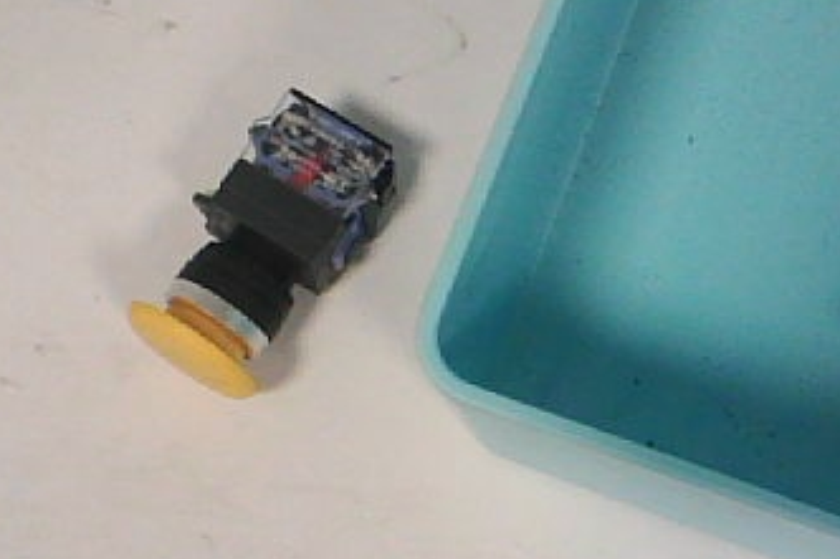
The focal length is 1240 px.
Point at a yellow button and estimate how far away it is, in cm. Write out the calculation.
Location: (158, 325)
Edges: (129, 307), (251, 394)
Size in pixels = sqrt((251 - 129)^2 + (394 - 307)^2) = 150 px
Physical size ≈ 3.8 cm
Distance = focal length * physical size / size in pixels = 1240 * 3.8 / 150 = 31.4 cm
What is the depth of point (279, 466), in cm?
33.7
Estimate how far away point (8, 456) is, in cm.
33.4
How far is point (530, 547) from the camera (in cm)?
33.7
